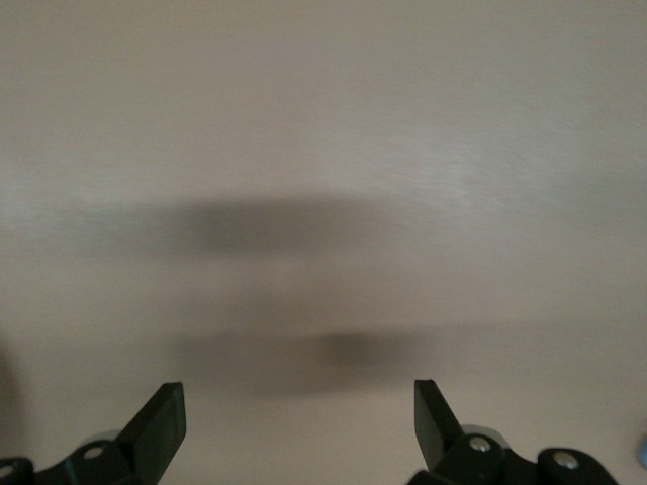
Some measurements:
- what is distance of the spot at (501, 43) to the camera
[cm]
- 19.3 centimetres
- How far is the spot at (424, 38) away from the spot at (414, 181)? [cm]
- 7.1 centimetres
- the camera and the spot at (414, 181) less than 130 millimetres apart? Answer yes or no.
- no
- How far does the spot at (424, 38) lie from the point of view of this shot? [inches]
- 7.7 inches
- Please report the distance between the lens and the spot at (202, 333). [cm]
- 22.1 centimetres
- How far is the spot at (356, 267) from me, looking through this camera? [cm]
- 21.1 centimetres
